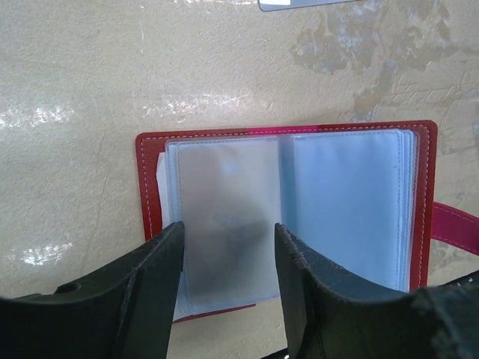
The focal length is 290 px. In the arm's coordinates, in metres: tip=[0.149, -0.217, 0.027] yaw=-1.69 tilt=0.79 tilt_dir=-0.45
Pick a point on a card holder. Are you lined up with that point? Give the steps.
Card holder: at (338, 187)
Going straight down, the gripper lands at: (224, 226)
Offset right in the image ≈ 0.059 m
Offset up in the image ≈ 0.021 m
Image right, in the arm's axes = (cos(yaw), sin(yaw)) = (cos(-1.69), sin(-1.69)) = (-0.119, -0.993)
Image up, in the arm's axes = (-sin(yaw), cos(yaw)) = (0.993, -0.119)
Move = offset right × image right + offset up × image up = 0.059 × (-0.119, -0.993) + 0.021 × (0.993, -0.119) = (0.014, -0.061) m
New position = tip + move = (0.149, -0.217) + (0.014, -0.061) = (0.163, -0.278) m
Length of the move = √(0.014² + (-0.061)²) = 0.063 m
Lined up (within 0.02 m)? 0.063 ≥ 0.02, so no
